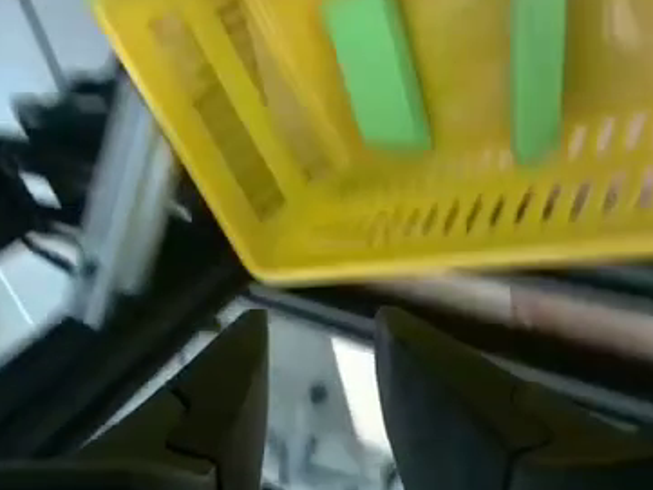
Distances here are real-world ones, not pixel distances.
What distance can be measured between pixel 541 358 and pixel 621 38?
0.114 m

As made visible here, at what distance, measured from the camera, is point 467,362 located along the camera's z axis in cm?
8.3

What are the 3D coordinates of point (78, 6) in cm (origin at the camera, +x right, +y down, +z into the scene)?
(-58.6, -56.5, 133.2)

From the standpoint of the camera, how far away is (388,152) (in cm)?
21.2

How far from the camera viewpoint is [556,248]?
13.6 centimetres

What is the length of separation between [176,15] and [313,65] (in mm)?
52

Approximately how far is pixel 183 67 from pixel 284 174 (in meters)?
0.052

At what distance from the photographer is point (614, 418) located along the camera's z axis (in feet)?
0.651

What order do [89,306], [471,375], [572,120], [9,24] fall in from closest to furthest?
[471,375], [572,120], [89,306], [9,24]

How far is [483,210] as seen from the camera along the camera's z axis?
0.164m

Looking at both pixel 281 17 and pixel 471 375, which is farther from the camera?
pixel 281 17

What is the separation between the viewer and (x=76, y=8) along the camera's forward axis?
134.3 centimetres

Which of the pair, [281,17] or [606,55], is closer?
[606,55]

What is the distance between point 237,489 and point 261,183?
0.152m

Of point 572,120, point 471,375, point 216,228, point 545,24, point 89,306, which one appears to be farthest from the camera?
point 216,228

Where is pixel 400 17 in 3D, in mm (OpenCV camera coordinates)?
(22, -69, 179)

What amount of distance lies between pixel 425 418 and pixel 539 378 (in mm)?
147

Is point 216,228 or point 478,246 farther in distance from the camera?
point 216,228

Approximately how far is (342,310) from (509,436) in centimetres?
19.9

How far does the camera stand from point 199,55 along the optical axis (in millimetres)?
194

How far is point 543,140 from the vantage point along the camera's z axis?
166 mm

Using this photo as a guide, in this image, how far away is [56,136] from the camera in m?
0.348

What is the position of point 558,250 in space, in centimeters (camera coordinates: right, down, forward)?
(5.1, 0.1, 13.6)
